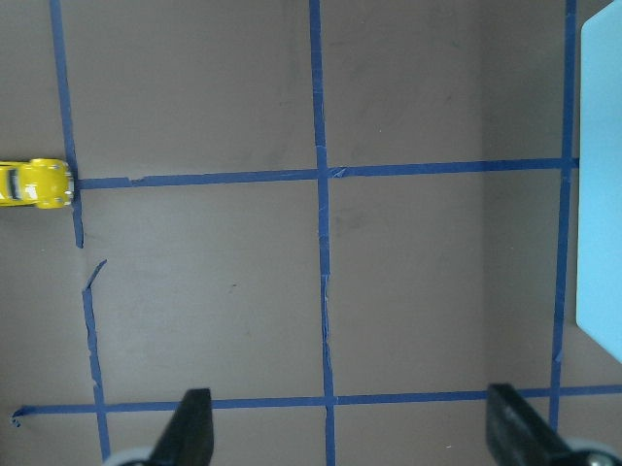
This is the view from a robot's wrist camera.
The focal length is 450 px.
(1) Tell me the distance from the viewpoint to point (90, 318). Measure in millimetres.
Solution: ~471 mm
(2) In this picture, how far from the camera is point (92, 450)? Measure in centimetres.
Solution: ~49.6 cm
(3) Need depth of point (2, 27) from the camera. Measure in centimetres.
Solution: ~42.5 cm
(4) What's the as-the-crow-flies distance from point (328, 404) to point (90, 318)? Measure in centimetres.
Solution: ~26.5 cm
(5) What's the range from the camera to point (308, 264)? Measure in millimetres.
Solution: ~459 mm
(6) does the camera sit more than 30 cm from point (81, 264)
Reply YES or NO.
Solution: YES
